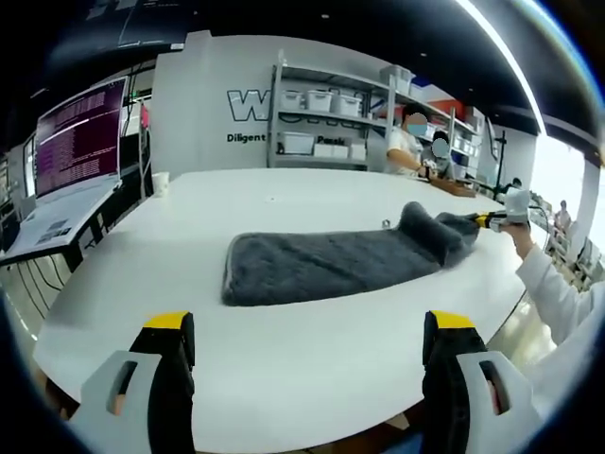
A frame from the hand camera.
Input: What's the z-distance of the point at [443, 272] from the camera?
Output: 314 mm
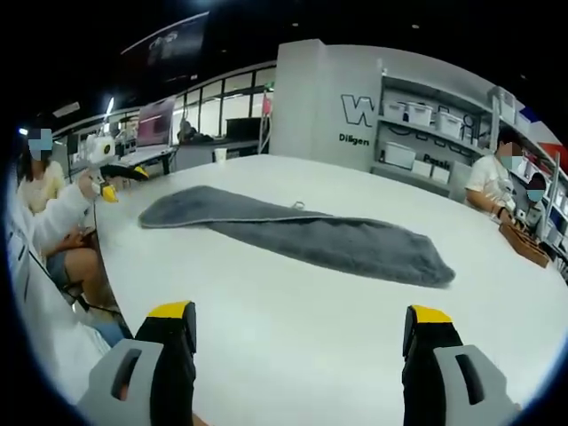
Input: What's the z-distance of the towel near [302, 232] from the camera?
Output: 365 mm
